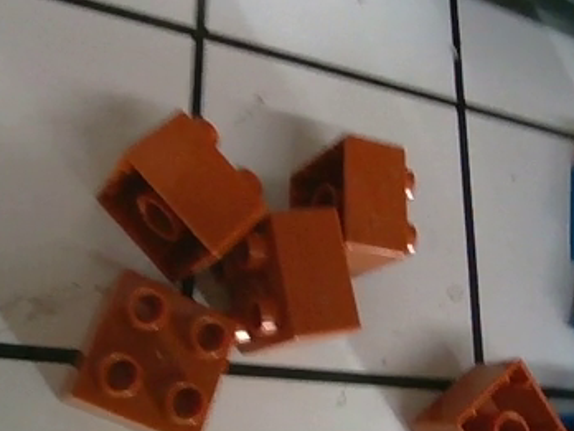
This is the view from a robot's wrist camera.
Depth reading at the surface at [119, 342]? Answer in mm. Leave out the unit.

141

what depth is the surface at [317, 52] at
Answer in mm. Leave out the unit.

221

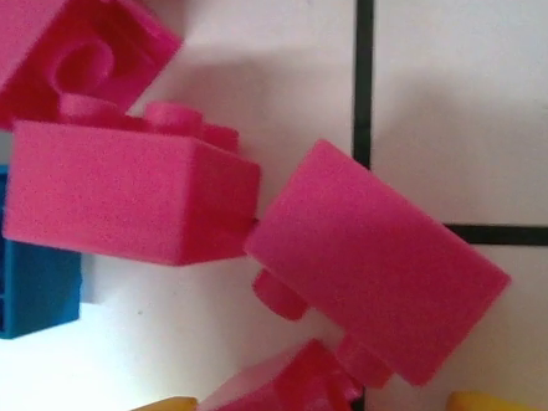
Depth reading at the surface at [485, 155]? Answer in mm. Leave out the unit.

89

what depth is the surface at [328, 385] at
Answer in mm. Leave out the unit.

80

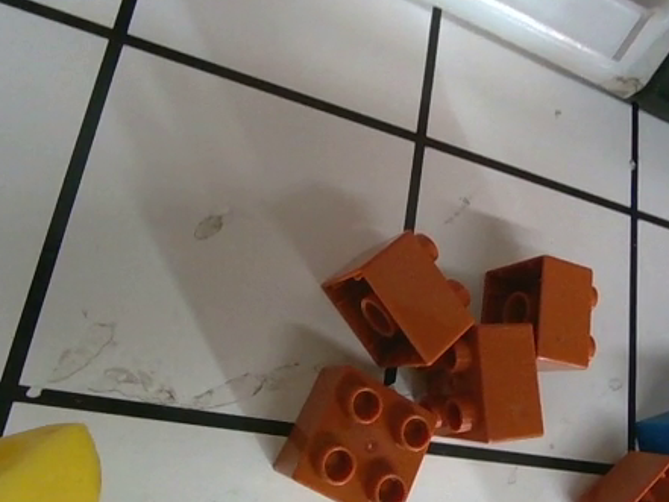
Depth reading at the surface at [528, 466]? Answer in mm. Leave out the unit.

195

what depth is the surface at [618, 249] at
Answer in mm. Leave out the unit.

228

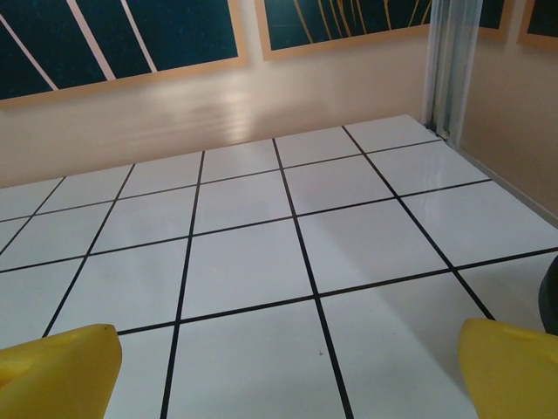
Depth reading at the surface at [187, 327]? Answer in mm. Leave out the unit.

238

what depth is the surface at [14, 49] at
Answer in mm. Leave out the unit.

405

